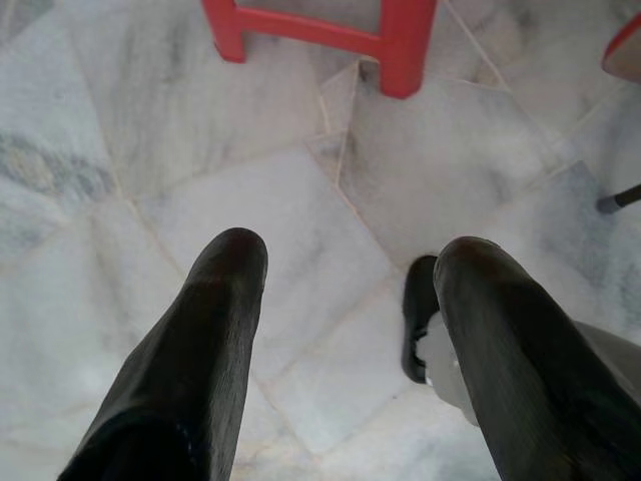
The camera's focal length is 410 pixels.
### From where this photo was taken, how far away is the surface at (404, 322) in cm? Digits only.
63.6

### From where this photo was taken, how far away is the surface at (238, 400) in cm? Digits only.
8.2

### From where this photo was taken, how far away is the surface at (574, 333) in cm? Digits only.
6.5

### From where this photo was taken, how far away is the surface at (254, 113) in cm? Digits only.
65.9

### From where this photo was taken, how far away is the surface at (111, 235) in cm? Digits only.
67.3

### From where this photo was taken, how far away is the surface at (520, 88) in cm? Digits only.
63.2

### Between the surface at (254, 113) and the surface at (487, 136), what's the distance in cm? Digits only.
37.2

### Please compute the straight-line distance between the surface at (238, 400) and the surface at (111, 235). Give it in cm. Digits only.
68.1

